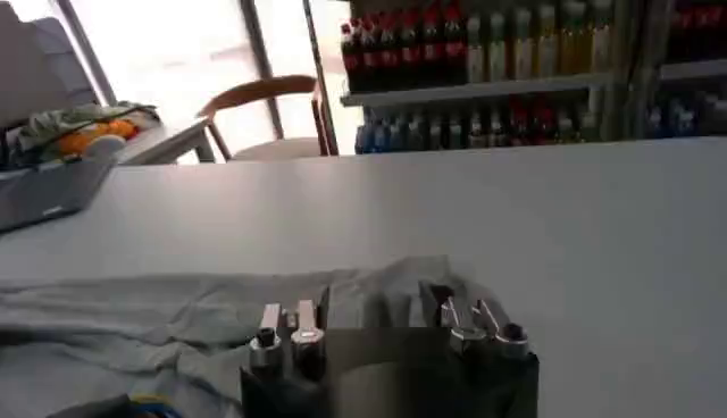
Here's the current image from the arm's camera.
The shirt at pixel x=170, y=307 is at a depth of 40.2 centimeters.
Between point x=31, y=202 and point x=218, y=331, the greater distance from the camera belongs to point x=31, y=202.
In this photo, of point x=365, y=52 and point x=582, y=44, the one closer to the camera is point x=582, y=44.
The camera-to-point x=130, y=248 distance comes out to 53.1 centimeters.
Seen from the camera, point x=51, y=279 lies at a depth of 49.0 centimeters.
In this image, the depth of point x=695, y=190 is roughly 44.2 centimeters.
